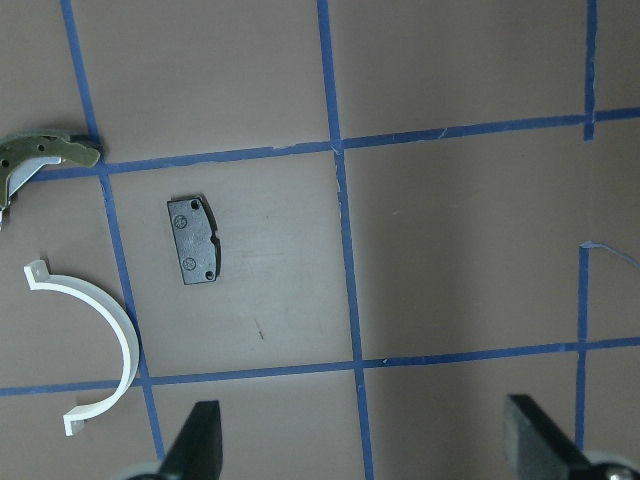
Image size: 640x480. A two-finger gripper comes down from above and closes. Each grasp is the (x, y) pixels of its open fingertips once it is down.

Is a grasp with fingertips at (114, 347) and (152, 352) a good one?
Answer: Yes

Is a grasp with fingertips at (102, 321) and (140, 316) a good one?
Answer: Yes

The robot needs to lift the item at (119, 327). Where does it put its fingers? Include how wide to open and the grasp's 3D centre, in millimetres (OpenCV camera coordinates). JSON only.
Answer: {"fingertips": [[107, 337], [153, 330]], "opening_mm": 52, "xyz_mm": [-209, 100, 504]}

